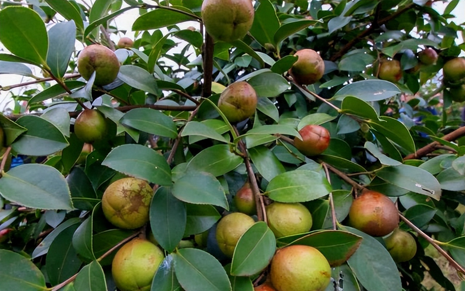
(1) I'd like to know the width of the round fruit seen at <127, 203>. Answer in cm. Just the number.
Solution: 3.7
